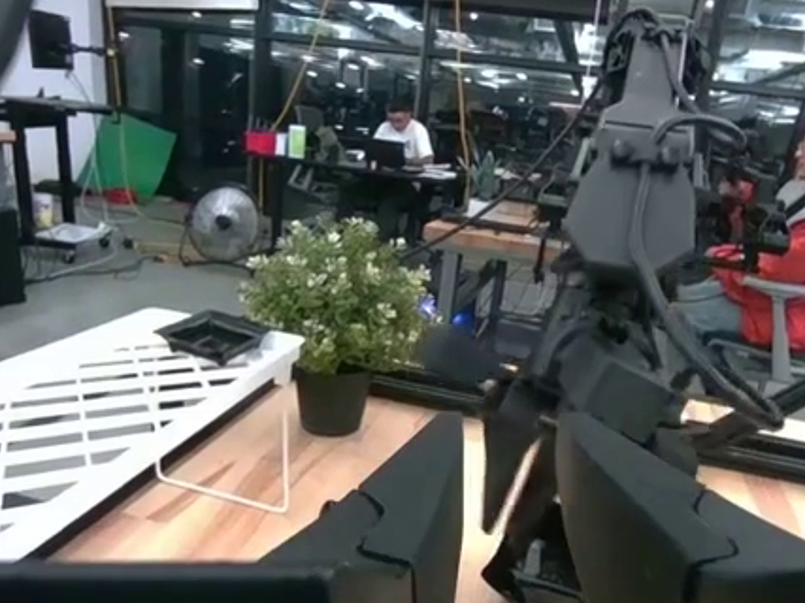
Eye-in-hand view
When the black plate at (x=213, y=334) is dragged toward the photo's centre, which side of it trails, right or left?
Options: right | left

left

The black plate at (x=213, y=334) should sit in the middle of the final image. Adding canvas is not allowed, only trimming: which side, right or left?
Options: right | left

right

